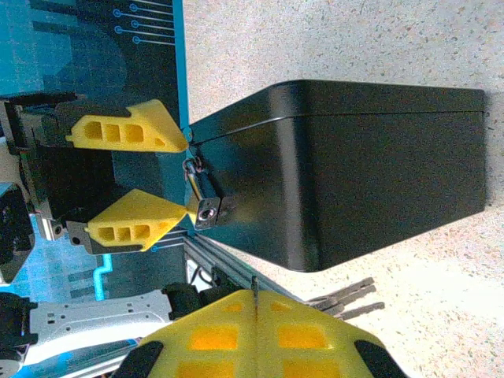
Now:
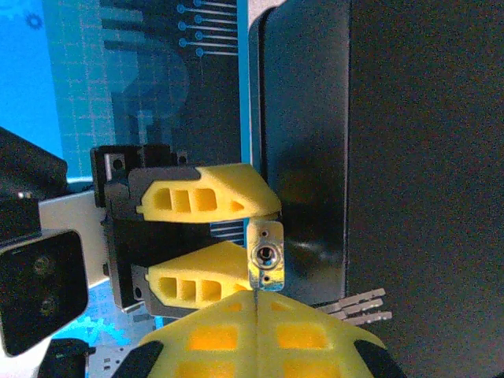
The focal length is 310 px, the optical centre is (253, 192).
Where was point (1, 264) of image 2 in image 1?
out of view
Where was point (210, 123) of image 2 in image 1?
hidden
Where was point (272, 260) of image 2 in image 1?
moved
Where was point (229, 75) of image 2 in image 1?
[166, 63]
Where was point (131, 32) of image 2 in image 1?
[63, 15]
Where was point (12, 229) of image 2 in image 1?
out of view
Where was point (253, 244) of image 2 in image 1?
moved
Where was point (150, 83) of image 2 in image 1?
[85, 67]
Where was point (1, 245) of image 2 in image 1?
out of view
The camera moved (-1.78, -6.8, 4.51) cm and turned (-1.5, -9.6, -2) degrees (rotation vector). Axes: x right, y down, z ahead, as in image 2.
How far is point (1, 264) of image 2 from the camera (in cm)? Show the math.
Same point in image 1: out of view, so can't triangulate
Depth: about 11.1 cm
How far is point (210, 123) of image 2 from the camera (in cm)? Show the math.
Same point in image 1: hidden, so can't triangulate
Depth: about 77.5 cm
